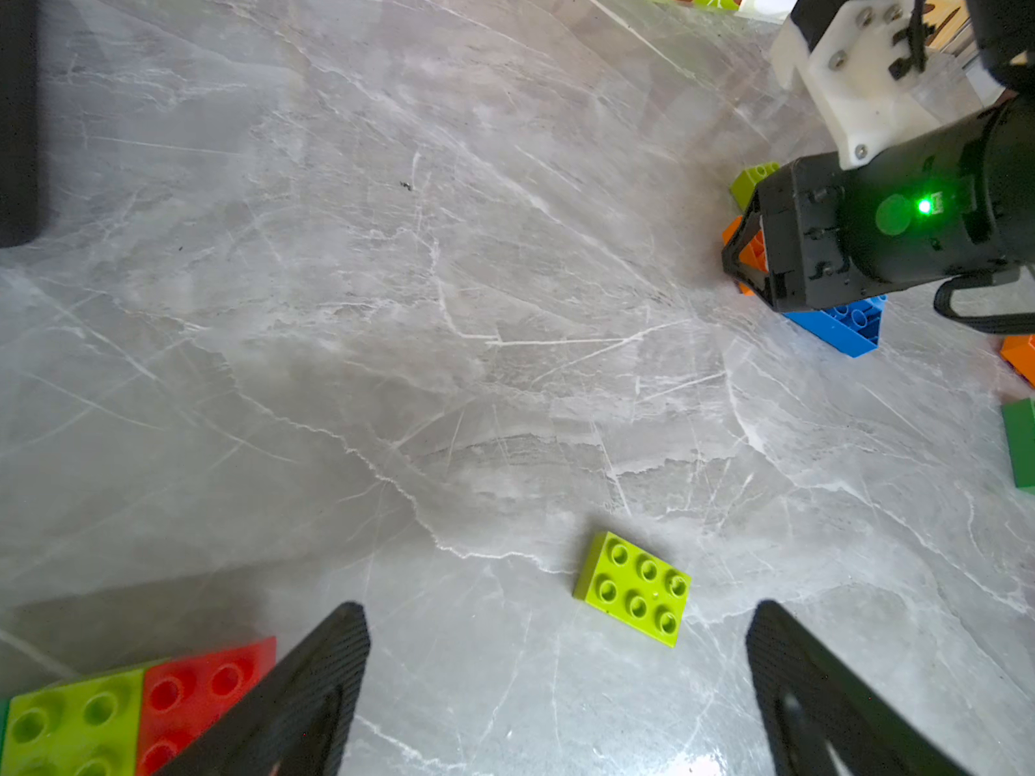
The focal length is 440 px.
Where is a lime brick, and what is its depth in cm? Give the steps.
Pixel: (635, 587)
Endpoints: (585, 561), (683, 612)
Size in pixels = √((683 - 585)² + (612 - 561)²) = 110 px
Physical size ≈ 5.2 cm
Distance = focal length × physical size / size in pixels = 440 × 5.2 / 110 = 20.8 cm
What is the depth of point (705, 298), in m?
0.301
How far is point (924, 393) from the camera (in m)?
0.330
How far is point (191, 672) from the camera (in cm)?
14.1
